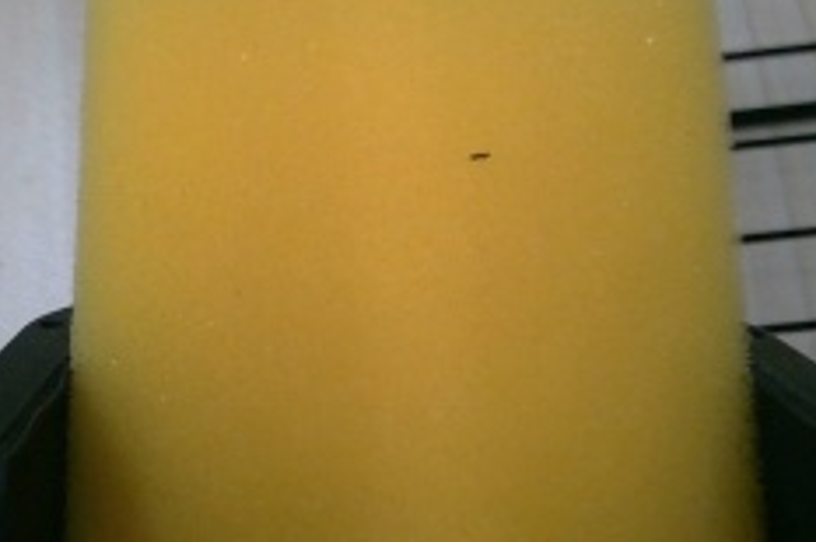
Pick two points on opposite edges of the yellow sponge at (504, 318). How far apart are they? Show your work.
Actual size ≈ 6.8 cm
Opposite edges: (75, 318), (740, 318)
Size in pixels = 740 - 75 = 665 px
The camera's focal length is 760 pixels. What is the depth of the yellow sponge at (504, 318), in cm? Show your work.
Depth = focal length * actual size / size in pixels = 760 * 6.8 / 665 = 7.8 cm
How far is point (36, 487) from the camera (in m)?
0.07
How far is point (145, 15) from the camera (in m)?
0.08
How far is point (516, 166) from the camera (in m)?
0.08
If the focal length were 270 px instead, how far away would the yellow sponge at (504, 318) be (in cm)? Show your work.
Depth = focal length * actual size / size in pixels = 270 * 6.8 / 665 = 2.8 cm
